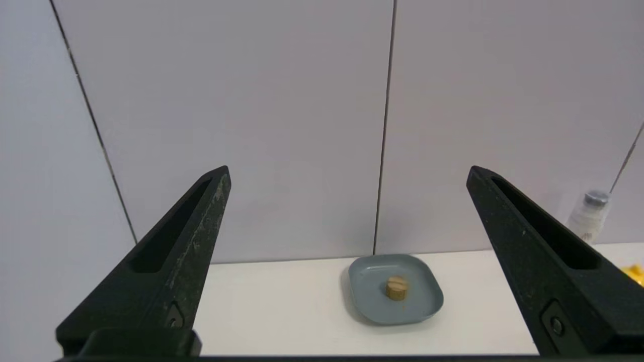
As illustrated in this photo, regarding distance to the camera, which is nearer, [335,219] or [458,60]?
[458,60]

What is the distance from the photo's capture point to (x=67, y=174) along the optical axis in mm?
383

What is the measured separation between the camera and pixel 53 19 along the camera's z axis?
37.0cm

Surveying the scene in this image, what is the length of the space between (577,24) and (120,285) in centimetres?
56.2

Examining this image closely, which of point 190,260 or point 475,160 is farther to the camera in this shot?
point 475,160

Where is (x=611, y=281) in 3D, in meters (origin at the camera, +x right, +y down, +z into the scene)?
(0.063, 0.021, 0.070)

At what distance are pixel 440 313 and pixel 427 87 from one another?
12.88 inches

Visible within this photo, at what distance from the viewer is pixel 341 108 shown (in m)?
0.456

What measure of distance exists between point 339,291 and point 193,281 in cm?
46.3

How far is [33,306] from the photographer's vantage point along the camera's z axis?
329mm

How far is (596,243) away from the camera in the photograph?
0.601 meters

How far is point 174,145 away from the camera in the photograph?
0.463 metres

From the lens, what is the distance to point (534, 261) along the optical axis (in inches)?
3.25

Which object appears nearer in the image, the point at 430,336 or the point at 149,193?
the point at 430,336

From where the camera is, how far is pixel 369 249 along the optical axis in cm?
58.5

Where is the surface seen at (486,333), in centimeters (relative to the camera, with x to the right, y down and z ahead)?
(22.7, 20.6, 44.2)

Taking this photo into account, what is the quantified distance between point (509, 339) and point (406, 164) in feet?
0.912
